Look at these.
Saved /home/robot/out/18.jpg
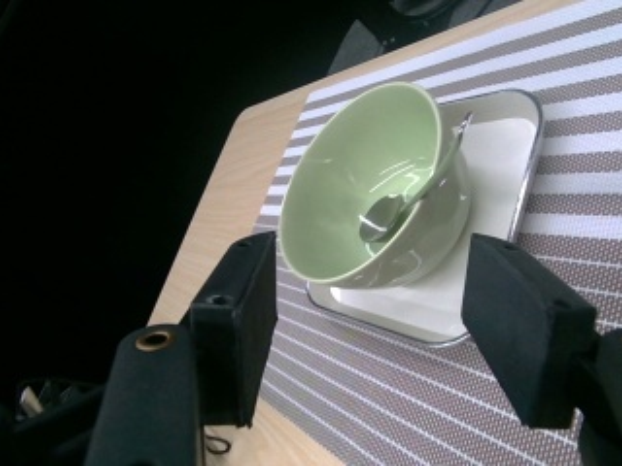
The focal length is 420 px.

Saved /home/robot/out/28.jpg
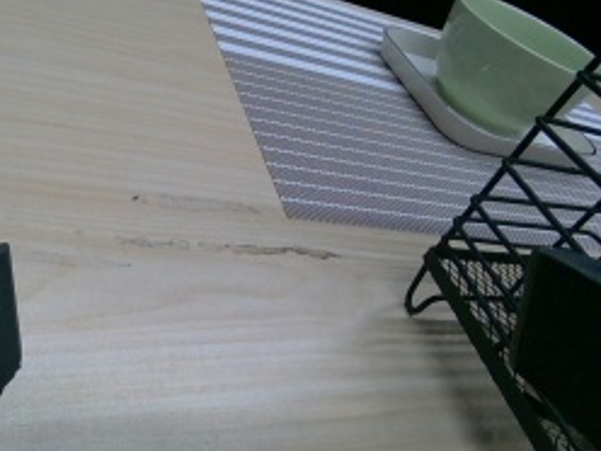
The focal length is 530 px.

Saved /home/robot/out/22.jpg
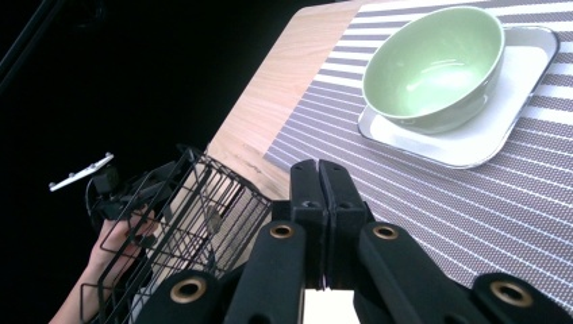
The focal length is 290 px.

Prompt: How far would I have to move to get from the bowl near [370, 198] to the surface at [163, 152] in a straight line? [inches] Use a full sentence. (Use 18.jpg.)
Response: In the real scene, the bowl near [370, 198] and the surface at [163, 152] are separated by 39.6in, point to point.

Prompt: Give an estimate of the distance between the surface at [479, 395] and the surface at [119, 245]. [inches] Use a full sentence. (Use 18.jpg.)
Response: The direct distance between the surface at [479, 395] and the surface at [119, 245] works out to 43.2in.

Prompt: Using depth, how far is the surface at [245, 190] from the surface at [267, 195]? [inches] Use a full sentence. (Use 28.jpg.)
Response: The distance of the surface at [245, 190] from the surface at [267, 195] is about 0.4in.

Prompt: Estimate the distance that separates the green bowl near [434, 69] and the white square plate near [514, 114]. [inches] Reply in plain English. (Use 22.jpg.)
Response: Straight-line distance, the green bowl near [434, 69] to the white square plate near [514, 114]: 3.5in.

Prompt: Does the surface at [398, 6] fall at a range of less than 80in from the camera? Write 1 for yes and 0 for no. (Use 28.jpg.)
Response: 1

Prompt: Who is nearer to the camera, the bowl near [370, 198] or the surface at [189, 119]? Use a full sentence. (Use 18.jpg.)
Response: When the bowl near [370, 198] and the surface at [189, 119] are compared by distance to the camera, the closer is the bowl near [370, 198].

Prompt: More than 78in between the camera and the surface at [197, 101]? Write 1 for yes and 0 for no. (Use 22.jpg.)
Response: 0

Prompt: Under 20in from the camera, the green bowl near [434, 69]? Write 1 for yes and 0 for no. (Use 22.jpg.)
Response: 1

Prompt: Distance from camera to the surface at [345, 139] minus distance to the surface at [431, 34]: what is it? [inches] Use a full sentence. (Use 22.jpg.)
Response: The surface at [345, 139] sits deeper in the scene than the surface at [431, 34], by 3.2in.

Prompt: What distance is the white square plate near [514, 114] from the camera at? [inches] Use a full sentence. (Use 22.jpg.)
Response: The camera sees the white square plate near [514, 114] at a depth of 10.1in.

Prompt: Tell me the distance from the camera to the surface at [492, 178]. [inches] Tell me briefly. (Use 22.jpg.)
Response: The depth of the surface at [492, 178] is 9.8in.

